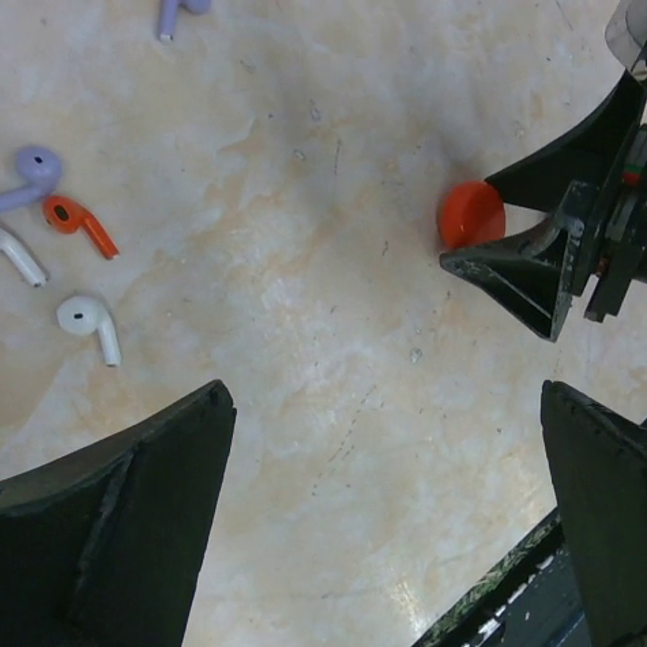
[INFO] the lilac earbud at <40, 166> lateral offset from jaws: Left by 13.2 cm.
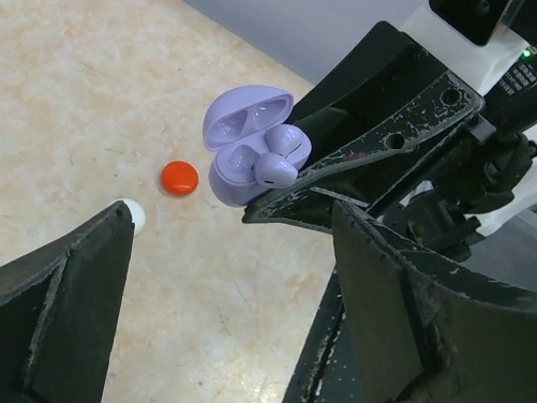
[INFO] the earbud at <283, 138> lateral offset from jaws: Right by 2.1 cm.
